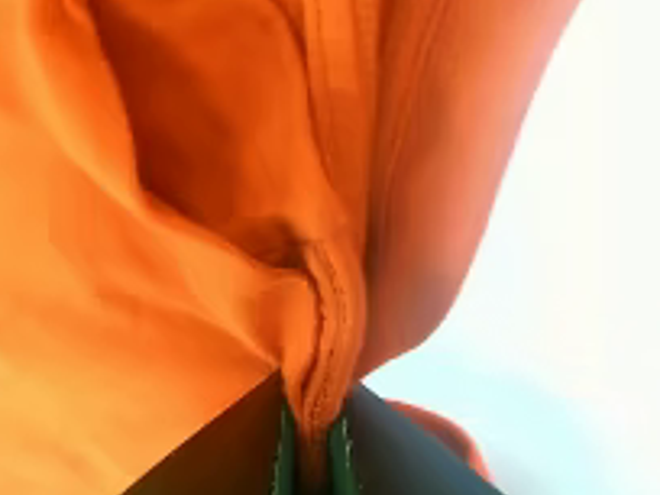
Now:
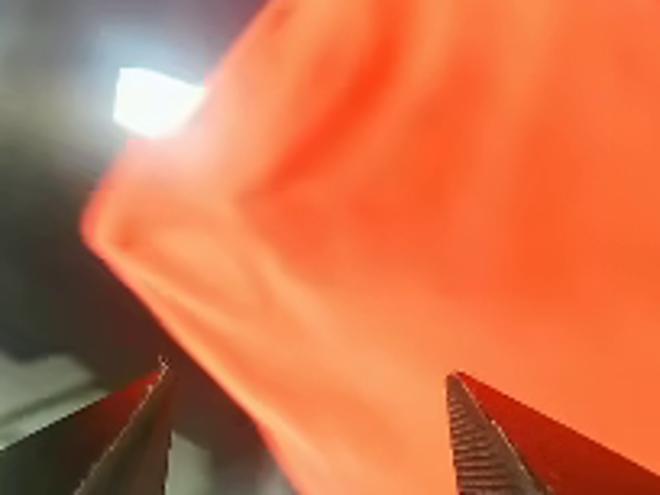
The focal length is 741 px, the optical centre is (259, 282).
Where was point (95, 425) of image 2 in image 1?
on the gripper
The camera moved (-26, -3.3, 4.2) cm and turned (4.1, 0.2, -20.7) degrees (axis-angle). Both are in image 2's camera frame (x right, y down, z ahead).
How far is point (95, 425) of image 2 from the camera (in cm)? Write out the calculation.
Same point in image 1: it moves with the camera, so can't triangulate
Estimated depth ≈ 13.1 cm
